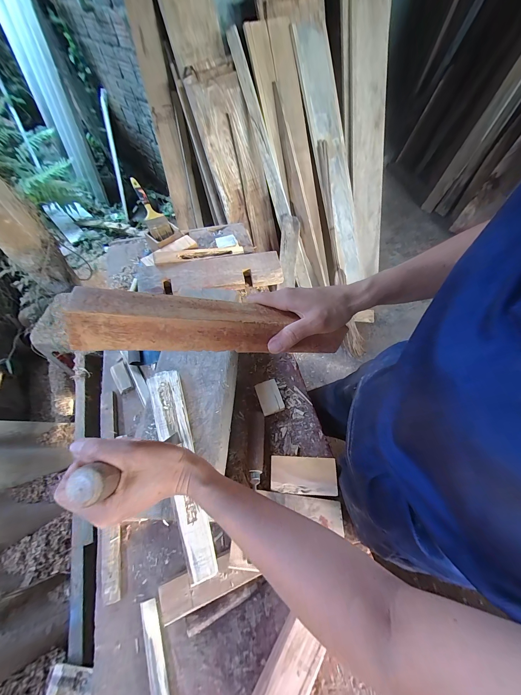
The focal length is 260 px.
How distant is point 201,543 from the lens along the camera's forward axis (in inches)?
14.07

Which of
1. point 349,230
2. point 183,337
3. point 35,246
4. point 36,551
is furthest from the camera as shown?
point 349,230

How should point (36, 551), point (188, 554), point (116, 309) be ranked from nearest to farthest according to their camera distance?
point (116, 309) < point (188, 554) < point (36, 551)

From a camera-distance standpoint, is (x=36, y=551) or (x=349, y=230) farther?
(x=349, y=230)

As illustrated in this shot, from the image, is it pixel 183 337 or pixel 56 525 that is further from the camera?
pixel 56 525

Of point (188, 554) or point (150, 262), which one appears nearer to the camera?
point (188, 554)

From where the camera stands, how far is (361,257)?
58.32 inches

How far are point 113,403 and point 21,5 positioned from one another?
1977 mm

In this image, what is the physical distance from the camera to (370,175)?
1.310 meters

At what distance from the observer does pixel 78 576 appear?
21.08 inches

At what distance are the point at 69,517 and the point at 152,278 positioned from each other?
87.1 cm

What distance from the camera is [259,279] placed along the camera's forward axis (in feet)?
2.594

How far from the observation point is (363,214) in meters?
1.380

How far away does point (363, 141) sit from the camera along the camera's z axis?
1226 millimetres

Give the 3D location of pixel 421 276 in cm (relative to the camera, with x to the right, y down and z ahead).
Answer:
(18.9, -8.3, 30.3)

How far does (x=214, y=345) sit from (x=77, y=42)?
205.9cm

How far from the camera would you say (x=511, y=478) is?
13.0cm

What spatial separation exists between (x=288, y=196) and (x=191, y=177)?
47.4cm

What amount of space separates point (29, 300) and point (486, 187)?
8.769ft

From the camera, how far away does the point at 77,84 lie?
151.7 centimetres

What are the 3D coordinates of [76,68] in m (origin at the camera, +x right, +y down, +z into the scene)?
(-1.020, -1.546, 1.432)

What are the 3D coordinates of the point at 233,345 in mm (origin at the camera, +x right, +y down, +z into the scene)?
(-29, -2, 276)

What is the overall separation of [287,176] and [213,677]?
1451 mm
